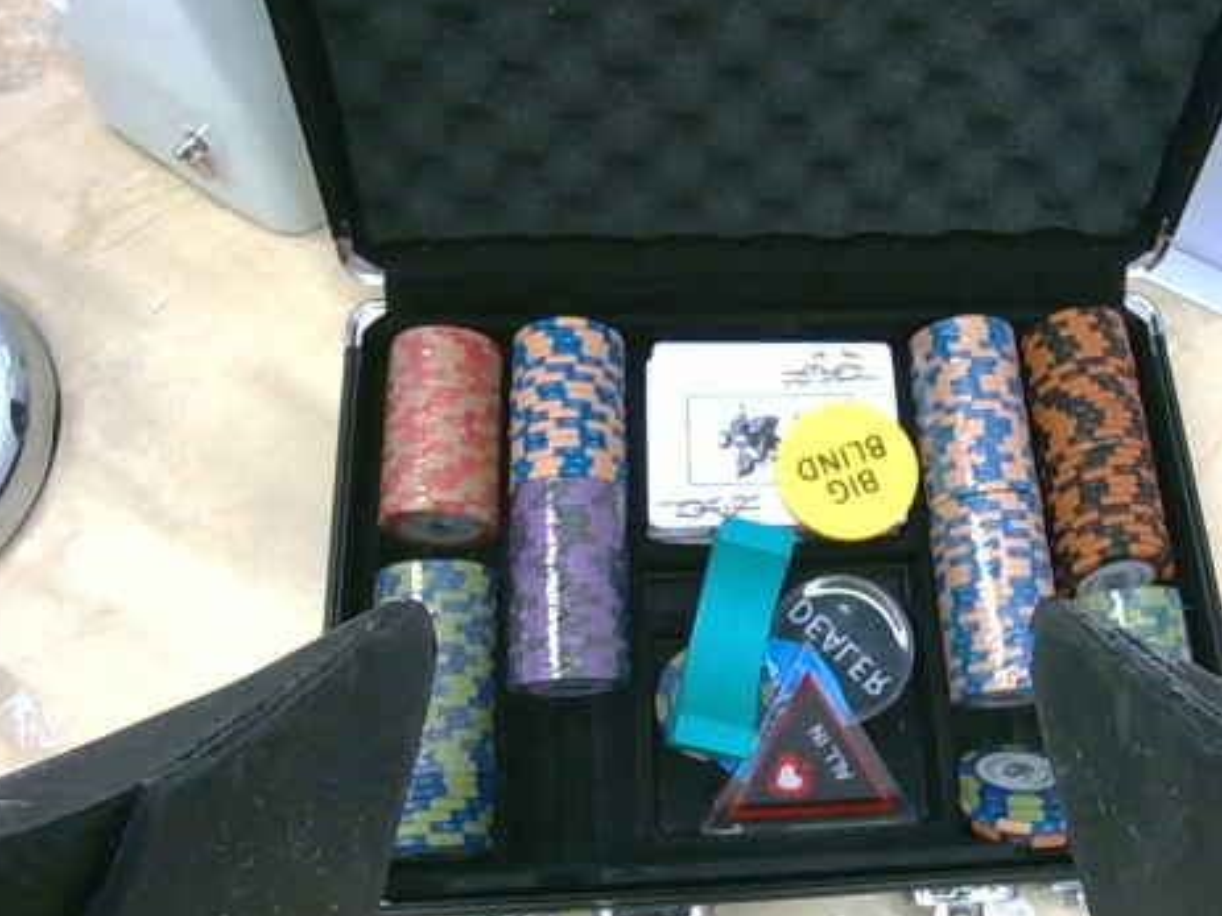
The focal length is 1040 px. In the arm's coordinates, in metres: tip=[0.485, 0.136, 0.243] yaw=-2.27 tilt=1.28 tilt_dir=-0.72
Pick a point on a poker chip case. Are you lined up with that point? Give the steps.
Poker chip case: pixel (674, 93)
Going straight down, the gripper lands at: (689, 803)
Error right in the image ≈ -0.013 m
Error up in the image ≈ 0.211 m
Image right, in the arm's axes = (cos(yaw), sin(yaw)) = (cos(-2.27), sin(-2.27)) = (-0.644, -0.765)
Image up, in the arm's axes = (-sin(yaw), cos(yaw)) = (0.765, -0.644)
Move = error right * image right + error up * image up = -0.013 * (-0.644, -0.765) + 0.211 * (0.765, -0.644) = (0.170, -0.126) m
Goal = tip + move = (0.485, 0.136) + (0.170, -0.126) = (0.655, 0.010) m
Distance to move = sqrt(0.170^2 + (-0.126)^2) = 0.212 m
Lined up (within 0.02 m)? 0.212 >= 0.02, so no
